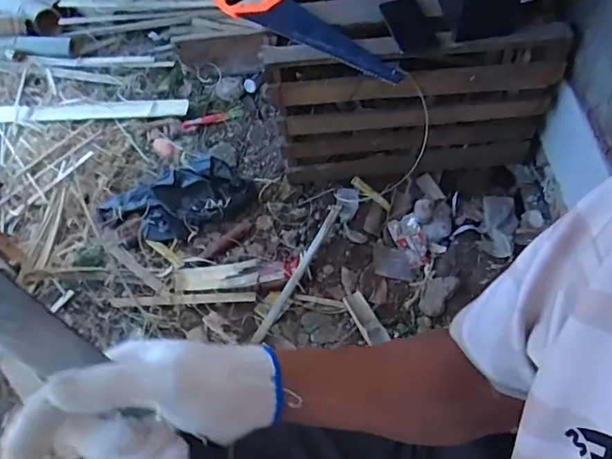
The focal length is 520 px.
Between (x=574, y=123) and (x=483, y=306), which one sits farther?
(x=574, y=123)

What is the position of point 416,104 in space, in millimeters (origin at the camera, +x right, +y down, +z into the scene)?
(222, -253, 1055)

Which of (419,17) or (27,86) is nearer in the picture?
(419,17)

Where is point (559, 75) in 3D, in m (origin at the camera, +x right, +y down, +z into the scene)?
(0.490, -0.299, 1.014)

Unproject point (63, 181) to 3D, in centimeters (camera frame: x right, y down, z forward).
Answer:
(-60.4, -12.0, 130.3)

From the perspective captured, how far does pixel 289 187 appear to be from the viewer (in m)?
1.23

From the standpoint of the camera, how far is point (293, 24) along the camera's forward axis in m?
1.02

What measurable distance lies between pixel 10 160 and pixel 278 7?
827 mm

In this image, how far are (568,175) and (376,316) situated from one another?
521 mm

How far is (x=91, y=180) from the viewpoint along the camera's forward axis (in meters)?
1.30

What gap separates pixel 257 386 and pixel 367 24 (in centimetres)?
84.6

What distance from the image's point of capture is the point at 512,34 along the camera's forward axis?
99.0 cm

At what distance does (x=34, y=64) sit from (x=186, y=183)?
732 mm

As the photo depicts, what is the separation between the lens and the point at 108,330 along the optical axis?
44.44 inches

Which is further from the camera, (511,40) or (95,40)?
(95,40)

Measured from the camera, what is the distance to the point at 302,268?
1131 millimetres

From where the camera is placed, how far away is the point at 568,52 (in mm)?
995

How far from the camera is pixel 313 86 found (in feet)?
3.30

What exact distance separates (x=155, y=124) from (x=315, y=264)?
597 millimetres

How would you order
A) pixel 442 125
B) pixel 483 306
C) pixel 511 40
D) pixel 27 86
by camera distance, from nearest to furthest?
pixel 483 306, pixel 511 40, pixel 442 125, pixel 27 86

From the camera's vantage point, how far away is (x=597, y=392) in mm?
285

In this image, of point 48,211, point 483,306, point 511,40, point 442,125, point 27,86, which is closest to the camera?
point 483,306

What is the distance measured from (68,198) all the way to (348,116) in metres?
0.71
